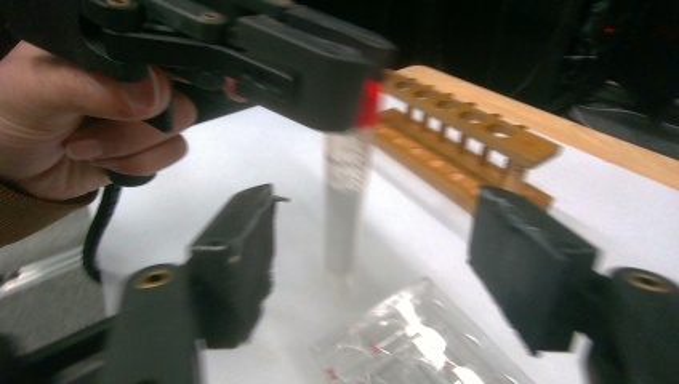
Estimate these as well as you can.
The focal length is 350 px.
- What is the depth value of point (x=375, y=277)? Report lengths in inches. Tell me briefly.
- The camera is separated from point (x=375, y=277) by 11.4 in.
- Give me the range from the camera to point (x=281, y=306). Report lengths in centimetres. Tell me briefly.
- In camera coordinates, point (x=281, y=306) has a depth of 27.4 cm.
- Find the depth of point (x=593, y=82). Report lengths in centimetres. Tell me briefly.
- Point (x=593, y=82) has a depth from the camera of 171.9 cm.
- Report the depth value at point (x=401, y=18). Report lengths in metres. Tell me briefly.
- From the viewpoint of this photo, point (x=401, y=18) is 1.561 m away.
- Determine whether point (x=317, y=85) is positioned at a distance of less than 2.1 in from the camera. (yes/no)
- no
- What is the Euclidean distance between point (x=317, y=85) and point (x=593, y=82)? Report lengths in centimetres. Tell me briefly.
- Measured point to point, point (x=317, y=85) and point (x=593, y=82) are 212.7 cm apart.
